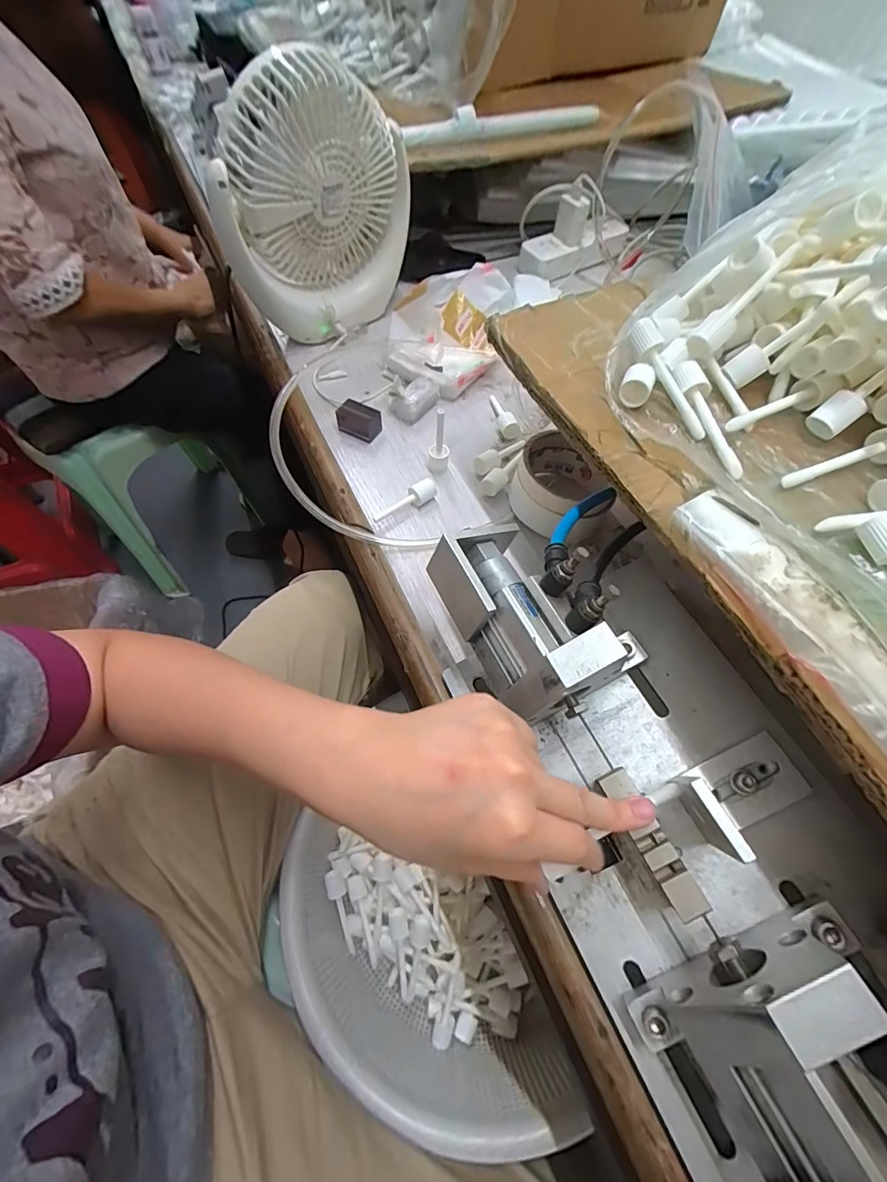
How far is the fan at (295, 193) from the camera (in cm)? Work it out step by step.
Edges: (302, 42), (302, 344)
Actual size ≈ 29.9 cm
Apparent size = 344 - 42 = 302 px
Focal length ≈ 460 px
Depth = focal length · actual size / apparent size = 460 · 29.9 / 302 = 45.5 cm
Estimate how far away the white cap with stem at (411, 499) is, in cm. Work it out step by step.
Edges: (374, 521), (436, 485)
Actual size ≈ 6.4 cm
Apparent size = √((436 - 374)² + (521 - 485)²) = 72 px
Depth = focal length · actual size / apparent size = 460 · 6.4 / 72 = 40.9 cm
